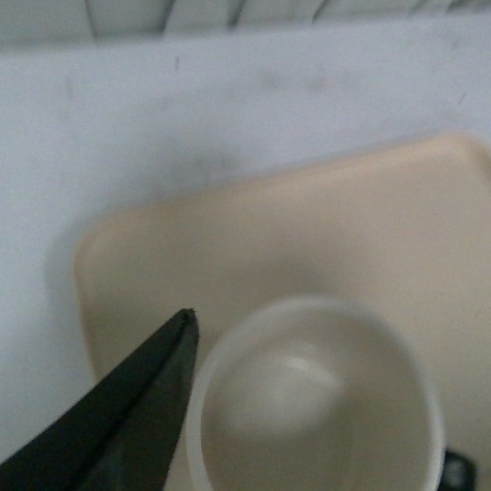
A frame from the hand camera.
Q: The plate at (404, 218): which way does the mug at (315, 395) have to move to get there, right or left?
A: Right.
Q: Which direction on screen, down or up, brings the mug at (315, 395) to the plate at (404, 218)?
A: Up.
